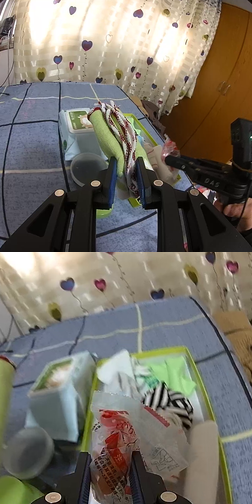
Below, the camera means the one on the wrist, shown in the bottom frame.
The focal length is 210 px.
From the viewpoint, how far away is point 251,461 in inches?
7.40

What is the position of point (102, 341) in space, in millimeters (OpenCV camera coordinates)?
(-54, -86, 477)

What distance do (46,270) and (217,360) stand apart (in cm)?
57.4

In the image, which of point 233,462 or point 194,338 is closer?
point 233,462

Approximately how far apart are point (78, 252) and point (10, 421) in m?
0.544

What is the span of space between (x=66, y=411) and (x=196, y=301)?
461 millimetres

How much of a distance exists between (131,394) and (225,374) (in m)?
0.154

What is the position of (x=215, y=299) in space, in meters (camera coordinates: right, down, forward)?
(0.304, -0.274, 0.619)

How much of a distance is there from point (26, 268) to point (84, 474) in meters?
0.709

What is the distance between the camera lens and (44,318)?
688 millimetres

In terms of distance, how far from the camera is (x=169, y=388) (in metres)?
0.270

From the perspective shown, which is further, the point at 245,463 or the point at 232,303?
the point at 232,303

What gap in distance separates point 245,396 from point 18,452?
0.308 metres

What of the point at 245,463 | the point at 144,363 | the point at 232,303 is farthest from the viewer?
the point at 232,303

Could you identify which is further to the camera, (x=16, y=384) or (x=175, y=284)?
(x=175, y=284)

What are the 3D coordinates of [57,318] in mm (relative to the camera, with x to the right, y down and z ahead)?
(-235, -212, 672)

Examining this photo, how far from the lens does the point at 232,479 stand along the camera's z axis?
0.184m

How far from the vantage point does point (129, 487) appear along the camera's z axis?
0.342 ft

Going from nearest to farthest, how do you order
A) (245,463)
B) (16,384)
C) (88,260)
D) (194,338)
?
(245,463) → (194,338) → (16,384) → (88,260)

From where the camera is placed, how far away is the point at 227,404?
0.843 ft

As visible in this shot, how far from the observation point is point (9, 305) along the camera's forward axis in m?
0.608

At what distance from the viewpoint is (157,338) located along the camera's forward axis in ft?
1.401

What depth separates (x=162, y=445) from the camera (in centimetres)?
11.7
